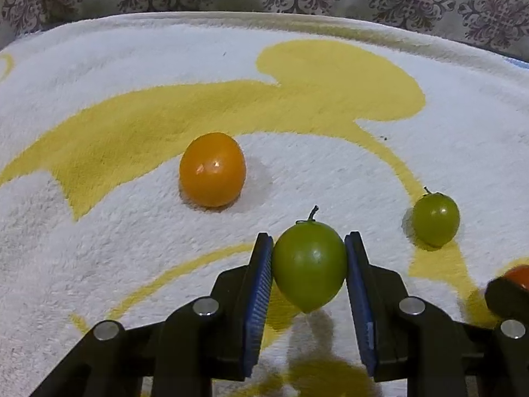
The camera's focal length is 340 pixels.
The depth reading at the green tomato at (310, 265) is 0.11 m.
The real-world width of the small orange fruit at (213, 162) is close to 0.04 m.
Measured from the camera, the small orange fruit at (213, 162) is 0.17 m away.
